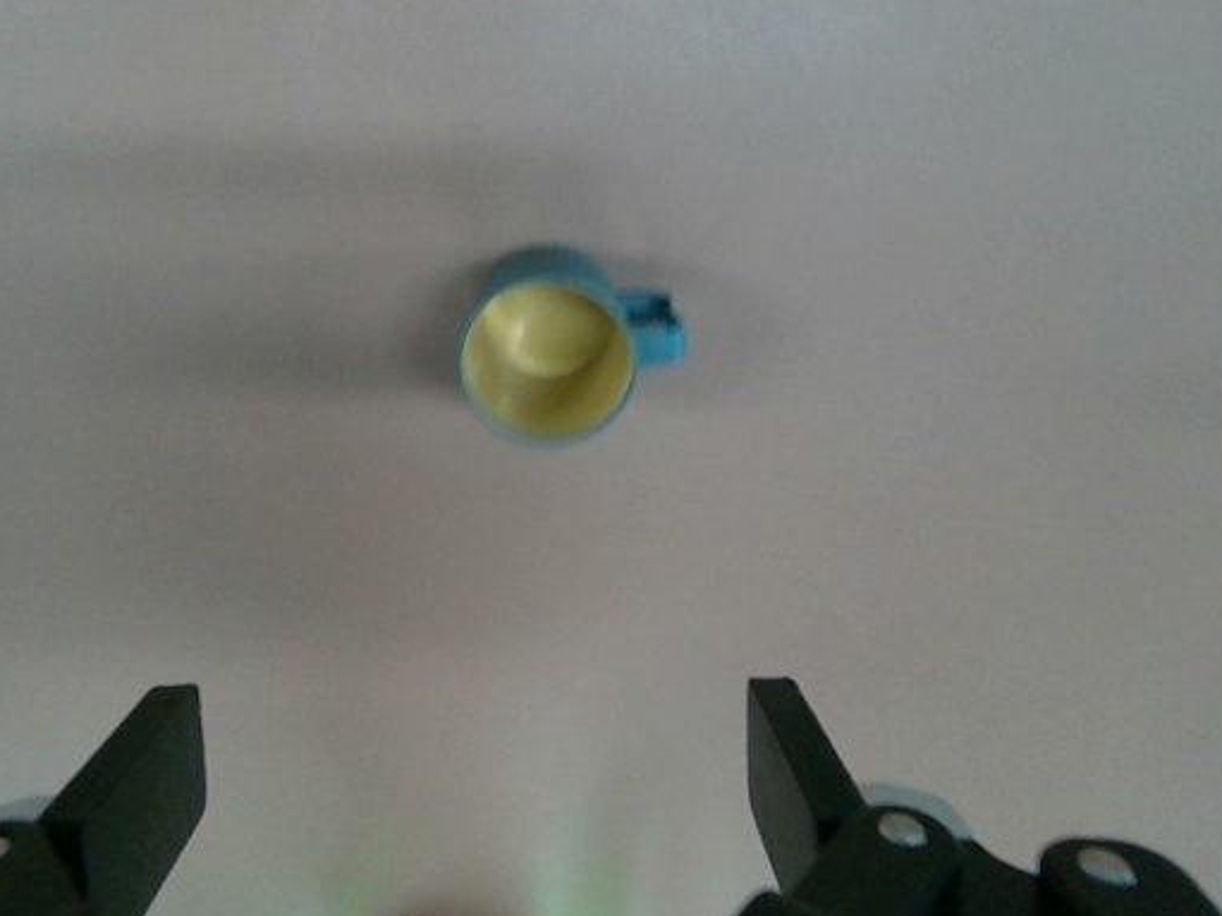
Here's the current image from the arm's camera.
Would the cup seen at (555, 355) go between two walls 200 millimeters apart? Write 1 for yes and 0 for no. 1
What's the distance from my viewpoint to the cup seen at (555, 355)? Approximately 51.8 centimeters.
